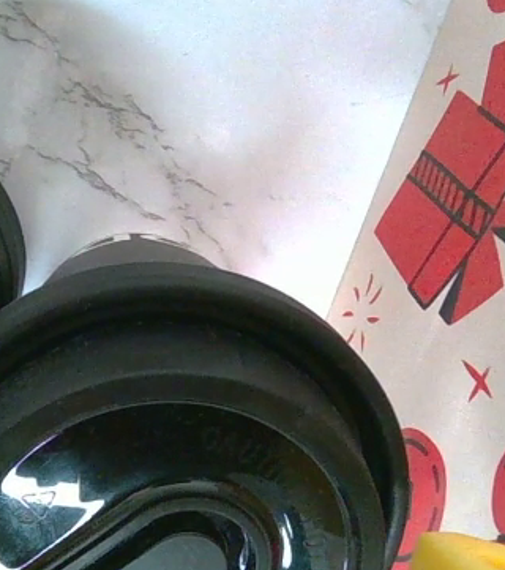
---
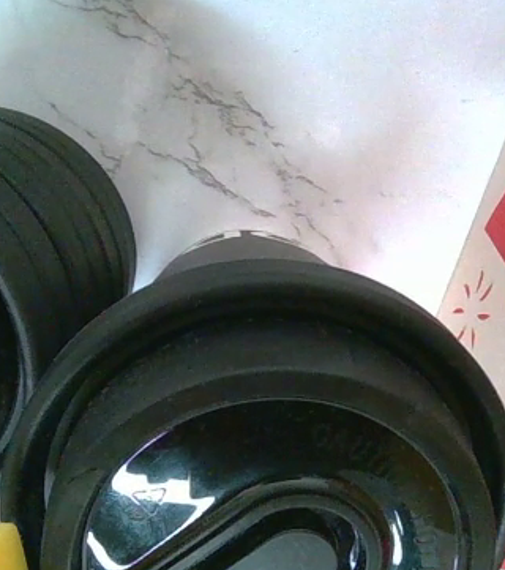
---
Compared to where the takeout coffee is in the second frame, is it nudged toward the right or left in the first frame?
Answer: left
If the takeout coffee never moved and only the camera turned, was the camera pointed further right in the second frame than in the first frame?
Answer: no
